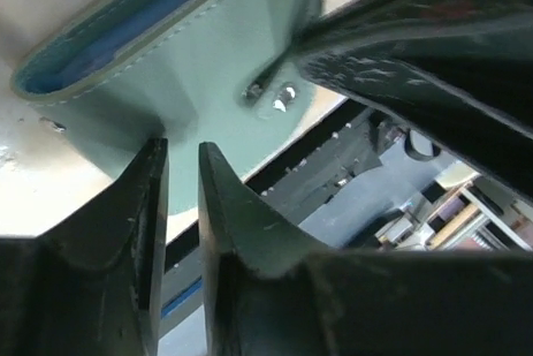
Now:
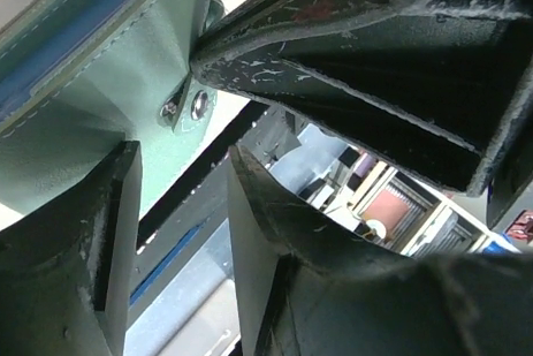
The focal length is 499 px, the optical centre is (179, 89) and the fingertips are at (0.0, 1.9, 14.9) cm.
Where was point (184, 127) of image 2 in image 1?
[262, 113]
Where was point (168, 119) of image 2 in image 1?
[249, 102]
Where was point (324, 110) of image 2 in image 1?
[431, 119]
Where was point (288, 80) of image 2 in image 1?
[398, 82]
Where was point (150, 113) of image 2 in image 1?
[227, 92]
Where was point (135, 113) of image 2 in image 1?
[211, 89]
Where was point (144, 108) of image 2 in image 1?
[221, 86]
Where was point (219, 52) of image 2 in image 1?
[327, 45]
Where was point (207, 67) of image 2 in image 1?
[311, 59]
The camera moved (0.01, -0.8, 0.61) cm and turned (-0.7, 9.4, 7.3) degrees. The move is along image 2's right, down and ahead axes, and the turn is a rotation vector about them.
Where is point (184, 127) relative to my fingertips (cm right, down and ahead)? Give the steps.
In image 1: (262, 113)
Lens distortion: small
With the camera's turn undone = (262, 113) rotated by (0.7, -9.4, -7.3) degrees = (182, 101)
Disparity in y = 101 − 127 = -26 px
Pixels from centre = 101 − 89 = 12 px
Depth = (focal length × move down − pixels from centre × move ahead) ÷ disparity = (499 × (-0.8) − 12 × 0.61) ÷ (-26) = (-399.2 − 7.32) ÷ (-26) = -406.52 ÷ (-26) = 15.6 cm
Right of the camera = (x − centre x) × depth ÷ focal length = (184 − 179) × 15.6 ÷ 499 = 0.2 cm
Down from the camera = (y − centre y) × depth ÷ focal length = (127 − 89) × 15.6 ÷ 499 = 1.2 cm
Offset = (right, down, depth) − fingertips = (0.2, 1.2, 15.6) − (0.0, 1.9, 14.9) = (0.2, -0.7, 0.7) cm
Is that point where the fingertips would close? maybe
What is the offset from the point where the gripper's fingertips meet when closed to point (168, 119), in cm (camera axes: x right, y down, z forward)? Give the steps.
In image 1: (249, 102)
Lens distortion: small
With the camera's turn undone = (249, 102) rotated by (0.7, -9.4, -7.3) degrees = (168, 92)
Disparity in y = 92 − 119 = -27 px
Pixels from centre = 92 − 89 = 3 px
Depth = (focal length × move down − pixels from centre × move ahead) ÷ disparity = (499 × (-0.8) − 3 × 0.61) ÷ (-27) = (-399.2 − 1.83) ÷ (-27) = -401.03 ÷ (-27) = 14.9 cm
Right of the camera = (x − centre x) × depth ÷ focal length = (168 − 179) × 14.9 ÷ 499 = -0.3 cm
Down from the camera = (y − centre y) × depth ÷ focal length = (119 − 89) × 14.9 ÷ 499 = 0.9 cm
Offset = (right, down, depth) − fingertips = (-0.3, 0.9, 14.9) − (0.0, 1.9, 14.9) = (-0.3, -1.0, 0.0) cm
Is that point where the fingertips would close? maybe
